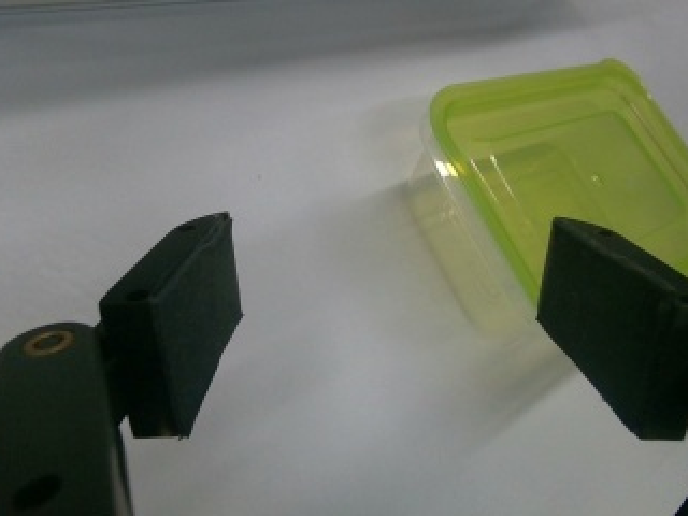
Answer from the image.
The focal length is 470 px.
1. Would you say the spot at pixel [396, 330] lies more than 0.085 metres from where the camera is? True or false?
True.
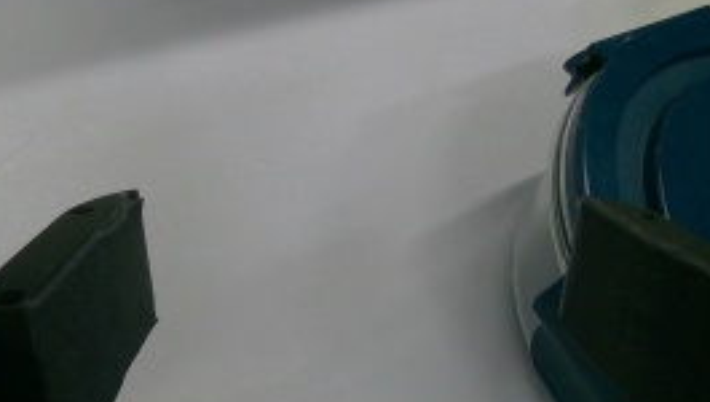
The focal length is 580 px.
2. Would you say the spot at pixel [695, 355] lies more than 0.17 metres from where the camera is? True or false?
False.
